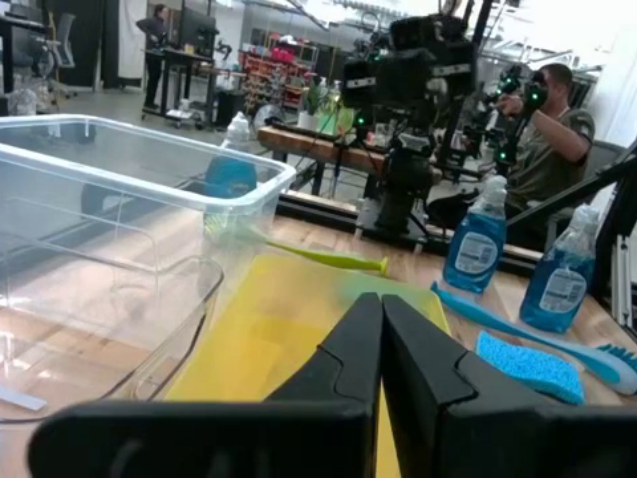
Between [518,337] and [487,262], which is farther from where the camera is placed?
[487,262]

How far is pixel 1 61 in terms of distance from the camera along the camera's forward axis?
126.59 inches

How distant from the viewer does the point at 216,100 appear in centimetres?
439.4

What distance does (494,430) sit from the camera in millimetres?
45

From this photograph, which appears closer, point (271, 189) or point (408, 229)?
point (271, 189)

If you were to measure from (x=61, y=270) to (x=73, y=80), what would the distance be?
473.1 centimetres

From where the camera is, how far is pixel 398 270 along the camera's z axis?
70.1cm

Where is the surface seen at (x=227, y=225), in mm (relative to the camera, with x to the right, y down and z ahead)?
(-71, -11, 343)

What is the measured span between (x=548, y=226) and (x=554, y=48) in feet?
12.548

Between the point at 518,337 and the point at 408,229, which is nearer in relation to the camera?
the point at 518,337

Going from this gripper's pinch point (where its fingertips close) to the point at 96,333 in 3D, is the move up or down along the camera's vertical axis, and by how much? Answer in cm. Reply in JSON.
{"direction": "down", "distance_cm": 6.4}

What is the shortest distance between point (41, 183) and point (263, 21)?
452.0 centimetres

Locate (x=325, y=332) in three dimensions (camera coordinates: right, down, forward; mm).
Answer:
(8, 95, 438)

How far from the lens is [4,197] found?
0.354 meters

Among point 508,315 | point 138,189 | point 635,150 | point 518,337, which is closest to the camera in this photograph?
point 138,189

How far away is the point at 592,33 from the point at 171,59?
3.978 meters

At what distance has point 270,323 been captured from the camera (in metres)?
0.427

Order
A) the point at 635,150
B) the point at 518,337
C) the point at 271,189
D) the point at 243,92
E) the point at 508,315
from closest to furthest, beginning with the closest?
the point at 271,189, the point at 518,337, the point at 508,315, the point at 635,150, the point at 243,92

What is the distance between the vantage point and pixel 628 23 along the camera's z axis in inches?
134.45

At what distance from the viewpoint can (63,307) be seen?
0.388 meters

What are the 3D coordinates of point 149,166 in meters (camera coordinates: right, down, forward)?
(-0.189, -0.081, 0.496)

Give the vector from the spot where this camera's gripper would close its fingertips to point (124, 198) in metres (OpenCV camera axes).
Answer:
(-0.164, -0.051, 0.228)

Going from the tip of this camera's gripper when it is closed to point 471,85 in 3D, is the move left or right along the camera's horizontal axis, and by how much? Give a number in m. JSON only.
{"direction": "right", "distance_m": 0.179}

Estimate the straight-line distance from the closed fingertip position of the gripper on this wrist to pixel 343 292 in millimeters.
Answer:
344

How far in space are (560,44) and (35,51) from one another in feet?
14.781

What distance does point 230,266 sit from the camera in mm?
396

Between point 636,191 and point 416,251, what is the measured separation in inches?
15.98
